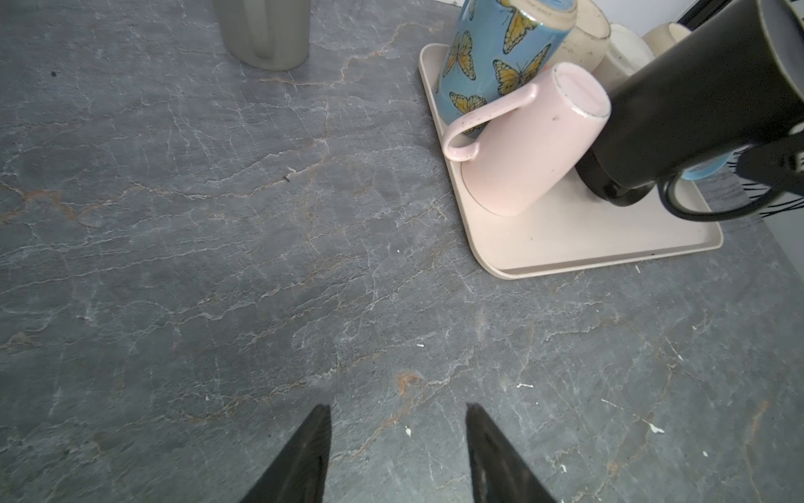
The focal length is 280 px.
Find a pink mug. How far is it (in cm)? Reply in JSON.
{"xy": [551, 119], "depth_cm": 20.2}
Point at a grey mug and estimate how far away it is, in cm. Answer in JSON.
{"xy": [264, 27], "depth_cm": 21.5}
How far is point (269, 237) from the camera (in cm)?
20.6
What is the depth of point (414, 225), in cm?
24.7
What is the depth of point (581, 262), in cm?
28.7
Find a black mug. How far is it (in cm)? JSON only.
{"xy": [716, 97], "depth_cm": 17.8}
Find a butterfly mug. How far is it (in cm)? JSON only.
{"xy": [509, 34], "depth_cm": 21.7}
